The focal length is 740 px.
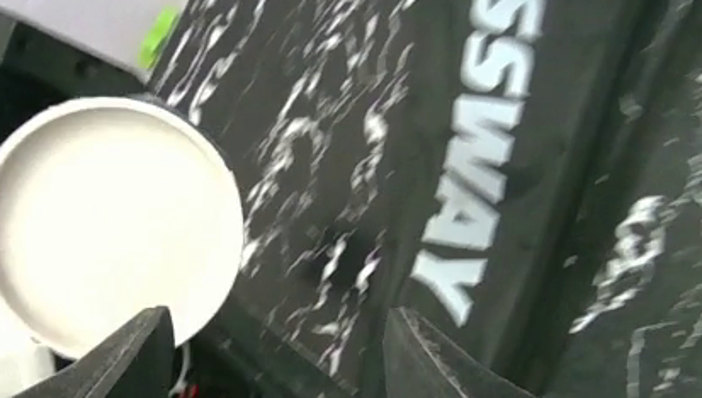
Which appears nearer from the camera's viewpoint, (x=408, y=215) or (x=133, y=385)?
(x=133, y=385)

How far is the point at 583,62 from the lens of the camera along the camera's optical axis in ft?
1.60

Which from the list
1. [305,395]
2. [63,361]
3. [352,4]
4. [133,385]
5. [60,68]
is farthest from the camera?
[352,4]

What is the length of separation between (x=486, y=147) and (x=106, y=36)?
0.49 metres

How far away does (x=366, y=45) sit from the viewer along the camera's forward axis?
0.61 m

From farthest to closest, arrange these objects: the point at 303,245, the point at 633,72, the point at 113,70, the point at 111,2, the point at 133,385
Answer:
the point at 111,2 > the point at 303,245 > the point at 633,72 > the point at 113,70 > the point at 133,385

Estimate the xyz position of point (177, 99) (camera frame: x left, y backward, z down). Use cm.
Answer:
(17.9, -74.6, -10.2)

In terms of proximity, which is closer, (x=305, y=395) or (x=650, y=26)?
(x=650, y=26)

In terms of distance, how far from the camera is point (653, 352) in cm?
41.6

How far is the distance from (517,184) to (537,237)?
4.0 cm

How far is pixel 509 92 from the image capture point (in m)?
0.51

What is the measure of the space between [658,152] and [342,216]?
228mm

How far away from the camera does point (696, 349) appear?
40.5 cm

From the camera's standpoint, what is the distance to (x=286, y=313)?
575mm

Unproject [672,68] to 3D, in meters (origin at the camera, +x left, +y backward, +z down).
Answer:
(-0.191, -0.460, -0.077)

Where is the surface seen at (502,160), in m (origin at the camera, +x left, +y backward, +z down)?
(-0.099, -0.501, -0.025)

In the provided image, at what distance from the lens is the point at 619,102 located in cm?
47.3

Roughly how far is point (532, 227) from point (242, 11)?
39.0cm

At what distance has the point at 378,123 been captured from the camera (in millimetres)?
581

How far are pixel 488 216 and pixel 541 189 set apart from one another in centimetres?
3.8

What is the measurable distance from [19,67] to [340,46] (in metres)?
0.34

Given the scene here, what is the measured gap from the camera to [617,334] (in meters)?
0.43
